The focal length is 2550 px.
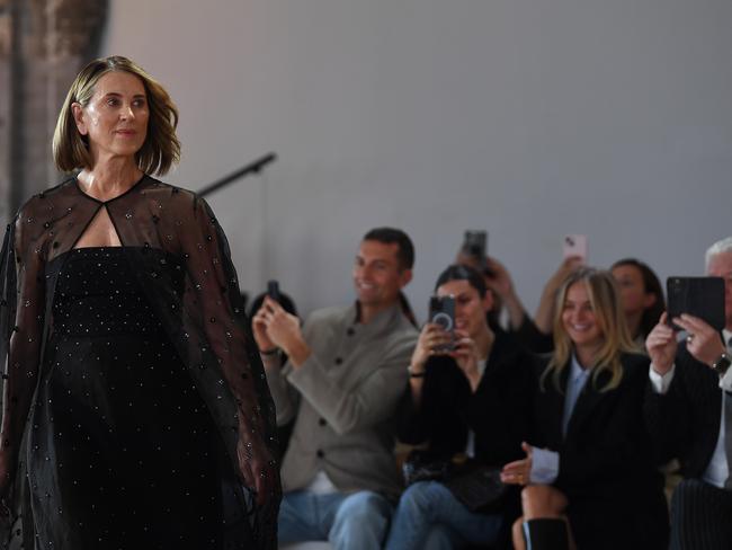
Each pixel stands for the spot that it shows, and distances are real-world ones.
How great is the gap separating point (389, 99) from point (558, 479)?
17.7ft

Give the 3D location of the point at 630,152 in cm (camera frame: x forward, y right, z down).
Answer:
(1190, 123, -57)

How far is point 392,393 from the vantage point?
30.5 ft

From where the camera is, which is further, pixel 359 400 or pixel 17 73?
pixel 17 73

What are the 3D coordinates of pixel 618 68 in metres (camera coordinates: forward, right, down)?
(11.96, 1.19, -0.97)

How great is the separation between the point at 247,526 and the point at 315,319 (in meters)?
4.48

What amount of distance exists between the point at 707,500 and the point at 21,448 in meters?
2.55

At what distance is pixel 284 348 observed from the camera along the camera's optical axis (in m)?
9.20

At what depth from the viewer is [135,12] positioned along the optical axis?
15.7 m

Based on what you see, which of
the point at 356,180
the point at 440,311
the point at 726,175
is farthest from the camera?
the point at 356,180

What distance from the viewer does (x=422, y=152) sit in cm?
1327

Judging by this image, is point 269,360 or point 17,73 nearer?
point 269,360

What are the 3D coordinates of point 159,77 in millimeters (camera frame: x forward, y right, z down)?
(15531, -1258, -1203)

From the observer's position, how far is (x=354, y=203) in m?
13.8

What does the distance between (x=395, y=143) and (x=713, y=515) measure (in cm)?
622

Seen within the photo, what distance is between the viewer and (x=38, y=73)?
16016 millimetres

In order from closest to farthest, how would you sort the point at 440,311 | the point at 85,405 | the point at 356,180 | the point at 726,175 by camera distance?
the point at 85,405 < the point at 440,311 < the point at 726,175 < the point at 356,180

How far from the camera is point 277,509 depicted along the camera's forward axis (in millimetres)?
5695

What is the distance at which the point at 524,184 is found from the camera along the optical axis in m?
12.5

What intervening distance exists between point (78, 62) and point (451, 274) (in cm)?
705

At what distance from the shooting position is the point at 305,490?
936cm

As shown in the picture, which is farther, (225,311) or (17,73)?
(17,73)

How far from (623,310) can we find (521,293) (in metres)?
3.57
